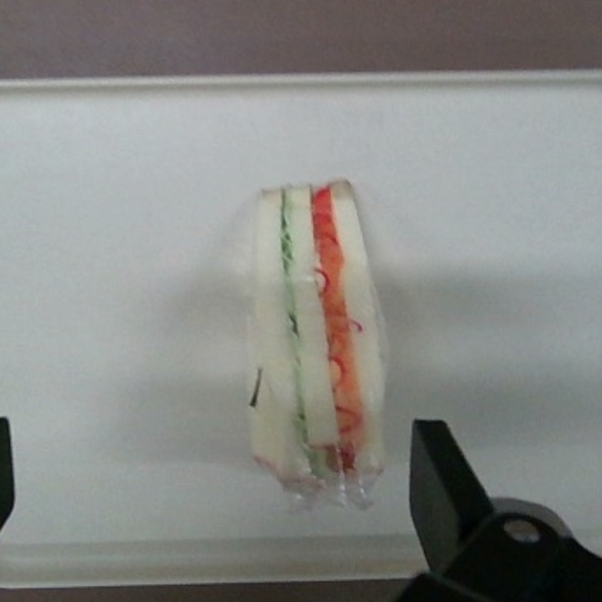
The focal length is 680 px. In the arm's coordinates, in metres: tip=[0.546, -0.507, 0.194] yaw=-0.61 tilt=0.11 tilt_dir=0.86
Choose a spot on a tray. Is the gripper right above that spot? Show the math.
Tray: pixel (90, 203)
Going straight down, the gripper lands at: (237, 294)
Offset right in the picture ≈ -0.075 m
Offset up in the picture ≈ 0.048 m
Picture right, in the arm's axes = (cos(yaw), sin(yaw)) = (cos(-0.61), sin(-0.61)) = (0.820, -0.573)
Picture up, in the arm's axes = (-sin(yaw), cos(yaw)) = (0.573, 0.820)
Move = offset right × picture right + offset up × picture up = -0.075 × (0.820, -0.573) + 0.048 × (0.573, 0.820) = (-0.034, 0.082) m
Target = tip + move = (0.546, -0.507) + (-0.034, 0.082) = (0.512, -0.425) m
Distance to move = √((-0.034)² + 0.082²) = 0.089 m
Lined up (within 0.02 m)? 0.089 ≥ 0.02, so no
